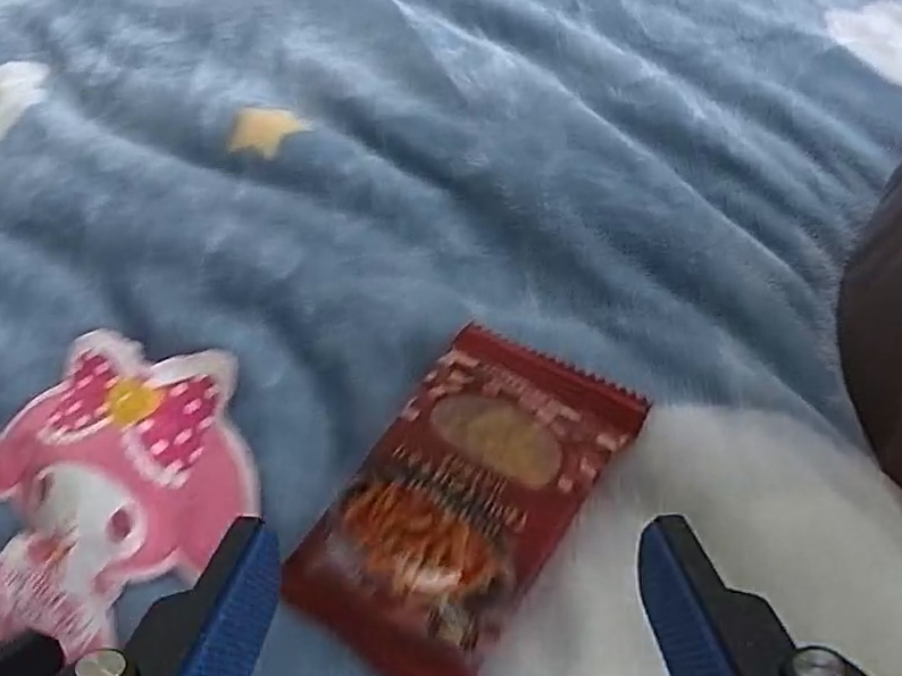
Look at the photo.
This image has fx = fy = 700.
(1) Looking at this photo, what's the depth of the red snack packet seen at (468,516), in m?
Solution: 0.159 metres
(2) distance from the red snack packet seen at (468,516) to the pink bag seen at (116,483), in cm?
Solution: 9.9 centimetres
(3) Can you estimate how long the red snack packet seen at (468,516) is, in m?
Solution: 0.087 metres
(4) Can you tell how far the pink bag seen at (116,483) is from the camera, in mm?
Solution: 177 millimetres
